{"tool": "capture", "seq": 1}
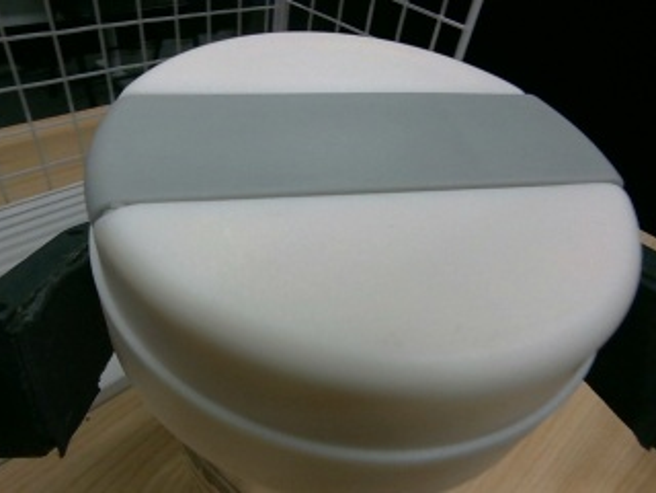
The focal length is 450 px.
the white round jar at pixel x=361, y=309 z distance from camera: 50 mm
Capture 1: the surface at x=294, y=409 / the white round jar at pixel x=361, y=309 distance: 14 mm
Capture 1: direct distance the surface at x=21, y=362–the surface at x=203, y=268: 33 mm
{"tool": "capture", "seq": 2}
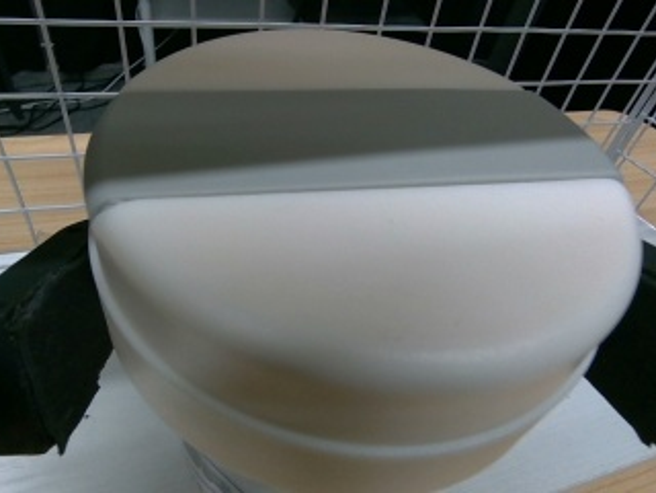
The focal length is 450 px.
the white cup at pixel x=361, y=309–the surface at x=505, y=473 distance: 140 mm
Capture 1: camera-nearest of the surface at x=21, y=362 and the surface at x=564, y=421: the surface at x=21, y=362
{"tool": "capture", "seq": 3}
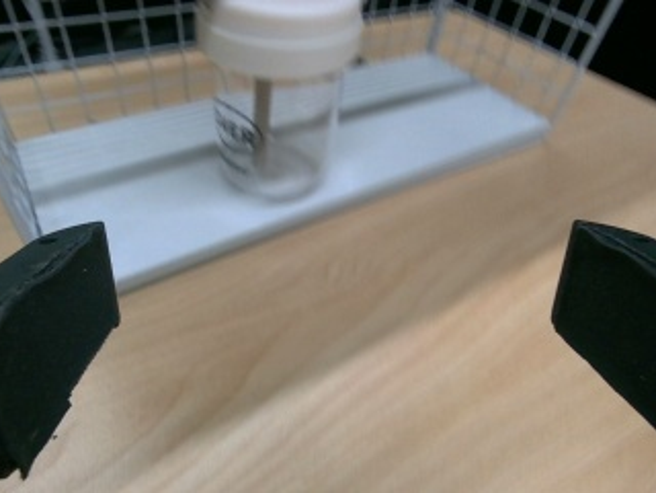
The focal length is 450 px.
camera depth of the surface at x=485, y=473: 195 mm
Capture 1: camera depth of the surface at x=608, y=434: 241 mm
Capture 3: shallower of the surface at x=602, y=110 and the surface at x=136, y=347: the surface at x=136, y=347
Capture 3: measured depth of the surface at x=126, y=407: 192 mm
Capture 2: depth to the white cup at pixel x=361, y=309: 49 mm
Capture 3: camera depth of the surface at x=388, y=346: 233 mm
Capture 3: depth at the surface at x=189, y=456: 182 mm
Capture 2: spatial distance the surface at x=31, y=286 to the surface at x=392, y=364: 54 mm
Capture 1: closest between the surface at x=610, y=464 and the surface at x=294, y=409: the surface at x=294, y=409
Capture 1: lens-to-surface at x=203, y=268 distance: 51 mm
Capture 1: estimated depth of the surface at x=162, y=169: 61 mm
